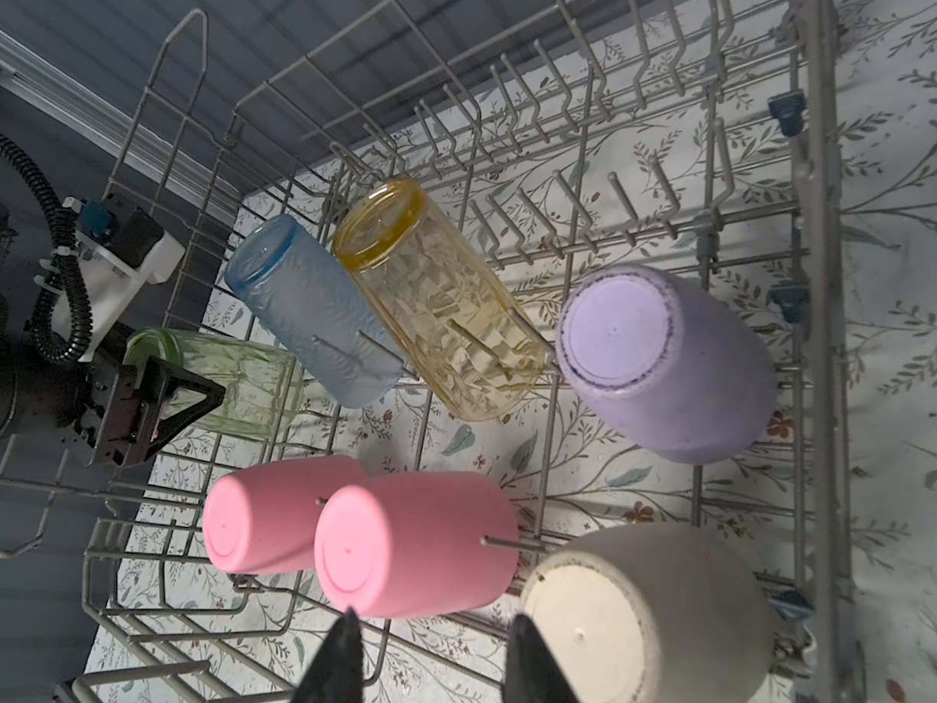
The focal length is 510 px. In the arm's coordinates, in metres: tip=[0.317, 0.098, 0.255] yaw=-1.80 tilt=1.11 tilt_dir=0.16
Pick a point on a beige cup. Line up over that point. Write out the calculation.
Beige cup: at (645, 603)
Where the gripper would land: (439, 643)
Error right in the picture ≈ 0.008 m
Error up in the picture ≈ 0.013 m
Picture right, in the arm's axes = (cos(yaw), sin(yaw)) = (cos(-1.80), sin(-1.80)) = (-0.227, -0.974)
Picture up, in the arm's axes = (-sin(yaw), cos(yaw)) = (0.974, -0.227)
Move = error right * picture right + error up * picture up = 0.008 * (-0.227, -0.974) + 0.013 * (0.974, -0.227) = (0.011, -0.011) m
Target = tip + move = (0.317, 0.098) + (0.011, -0.011) = (0.328, 0.087) m
Distance to move = sqrt(0.011^2 + (-0.011)^2) = 0.016 m
Lined up before moving (within 0.02 m)? 0.016 < 0.02, so yes
